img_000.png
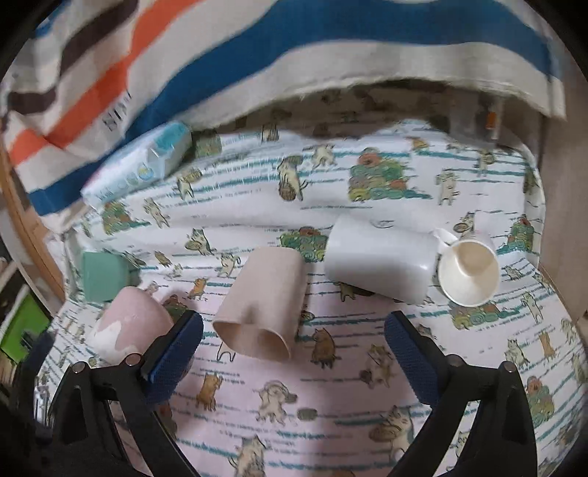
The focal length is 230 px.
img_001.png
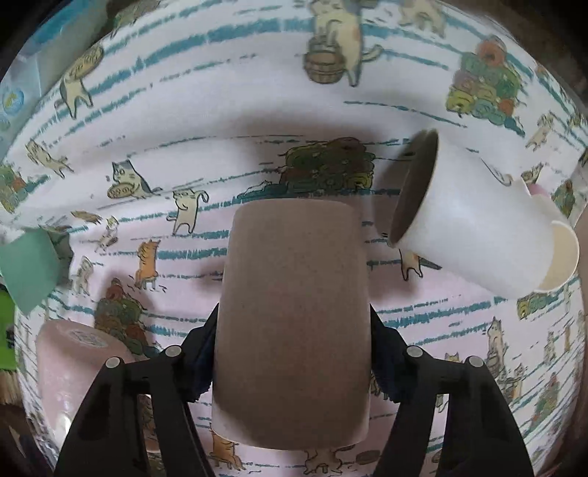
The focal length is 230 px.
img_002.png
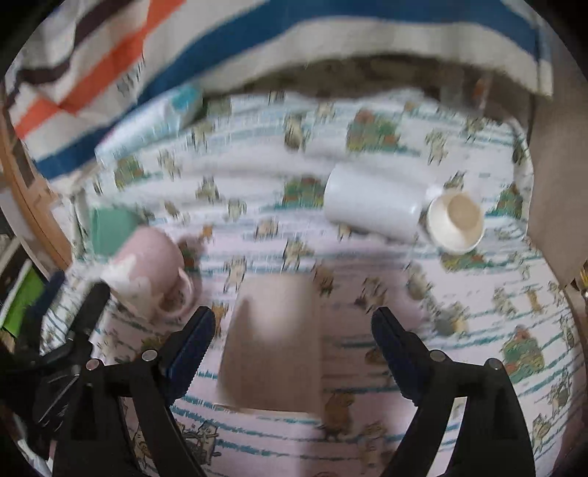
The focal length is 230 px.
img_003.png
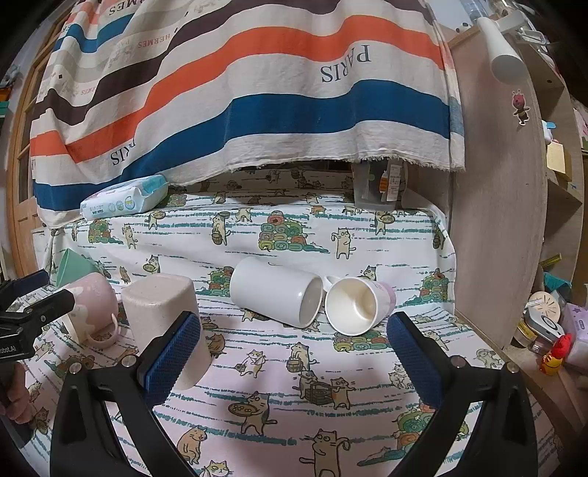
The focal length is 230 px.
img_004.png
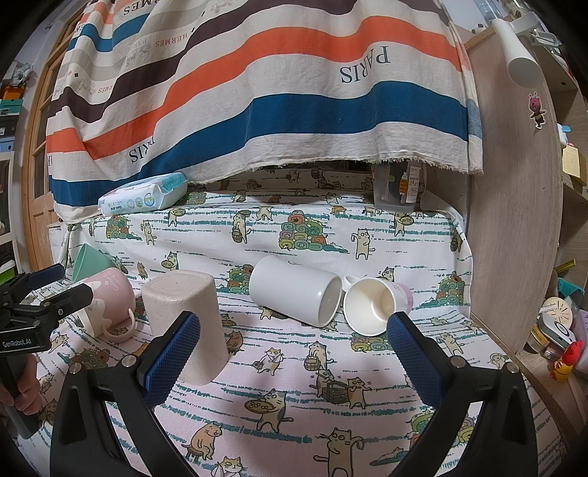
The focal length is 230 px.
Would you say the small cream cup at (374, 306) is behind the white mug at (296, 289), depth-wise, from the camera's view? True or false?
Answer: True
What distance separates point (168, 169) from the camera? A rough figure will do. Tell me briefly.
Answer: Around 17 inches.
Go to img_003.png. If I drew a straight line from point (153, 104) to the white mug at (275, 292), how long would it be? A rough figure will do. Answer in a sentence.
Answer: The distance is about 18 inches.
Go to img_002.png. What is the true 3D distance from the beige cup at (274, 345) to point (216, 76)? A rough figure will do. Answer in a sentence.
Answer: It's about 15 inches.
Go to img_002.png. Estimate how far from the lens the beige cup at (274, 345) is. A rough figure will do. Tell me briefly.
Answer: Roughly 5 inches from the viewpoint.
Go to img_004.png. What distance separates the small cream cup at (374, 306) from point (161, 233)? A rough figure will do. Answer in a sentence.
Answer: My estimate is 16 inches.
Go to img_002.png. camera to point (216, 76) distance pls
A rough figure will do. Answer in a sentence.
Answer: Point (216, 76) sits about 10 inches away.
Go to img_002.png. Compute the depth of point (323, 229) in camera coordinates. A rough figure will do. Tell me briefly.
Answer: 12 inches from the camera.
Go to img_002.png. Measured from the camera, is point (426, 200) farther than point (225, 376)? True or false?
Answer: True
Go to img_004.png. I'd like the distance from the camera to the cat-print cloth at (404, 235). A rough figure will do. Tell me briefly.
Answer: Around 14 inches.
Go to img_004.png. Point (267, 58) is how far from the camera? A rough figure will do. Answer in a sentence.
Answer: Point (267, 58) sits about 10 inches away.
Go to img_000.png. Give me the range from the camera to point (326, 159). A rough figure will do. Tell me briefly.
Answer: Maybe 9 inches.
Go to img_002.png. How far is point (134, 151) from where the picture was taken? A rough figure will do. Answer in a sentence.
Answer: It's roughly 11 inches from the lens.
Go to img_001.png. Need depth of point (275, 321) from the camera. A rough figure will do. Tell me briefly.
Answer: About 3 inches.
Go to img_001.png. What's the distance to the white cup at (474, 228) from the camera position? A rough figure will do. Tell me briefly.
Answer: 3 inches, roughly.
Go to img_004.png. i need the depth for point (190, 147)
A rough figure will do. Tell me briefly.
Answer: About 15 inches.
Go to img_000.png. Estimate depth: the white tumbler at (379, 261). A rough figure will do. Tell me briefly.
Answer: 8 inches.
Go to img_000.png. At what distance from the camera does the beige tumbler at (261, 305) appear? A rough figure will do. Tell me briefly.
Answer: About 7 inches.
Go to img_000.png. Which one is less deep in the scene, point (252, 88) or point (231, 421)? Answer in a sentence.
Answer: The closer one is point (231, 421).
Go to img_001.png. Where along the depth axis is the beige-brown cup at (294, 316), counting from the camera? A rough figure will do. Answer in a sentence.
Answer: It's about 3 inches away.
